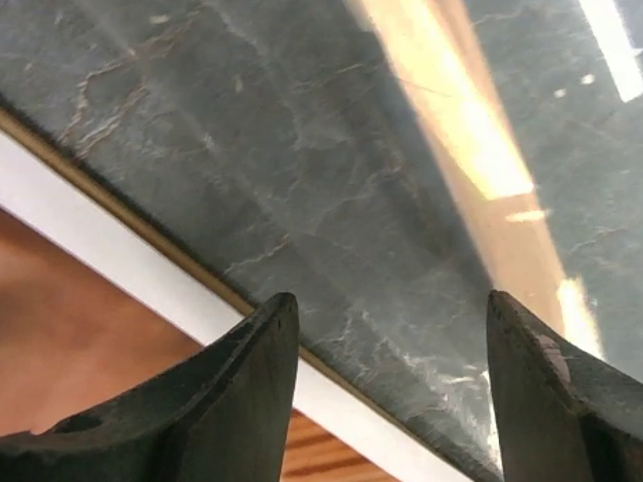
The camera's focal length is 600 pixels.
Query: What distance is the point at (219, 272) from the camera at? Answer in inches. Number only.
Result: 6.6
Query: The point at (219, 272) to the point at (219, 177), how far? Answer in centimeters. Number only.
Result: 2.8
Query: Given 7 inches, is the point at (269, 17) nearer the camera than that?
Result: Yes
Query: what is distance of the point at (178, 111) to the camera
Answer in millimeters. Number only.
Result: 147
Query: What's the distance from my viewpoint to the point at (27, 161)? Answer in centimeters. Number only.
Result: 14.8
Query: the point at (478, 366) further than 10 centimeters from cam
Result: Yes
